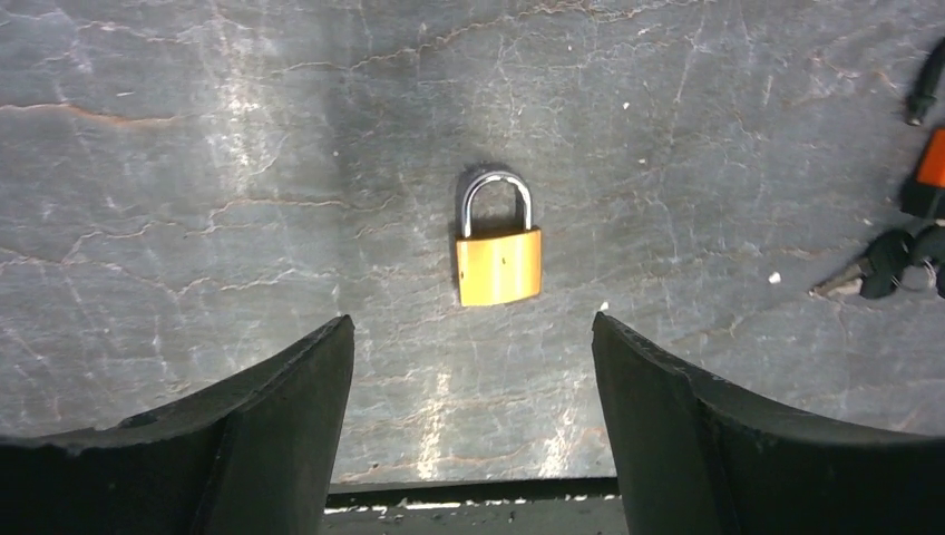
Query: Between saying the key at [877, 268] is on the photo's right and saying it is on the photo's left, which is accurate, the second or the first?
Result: The first
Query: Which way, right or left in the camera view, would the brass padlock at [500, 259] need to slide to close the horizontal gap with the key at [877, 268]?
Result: Right
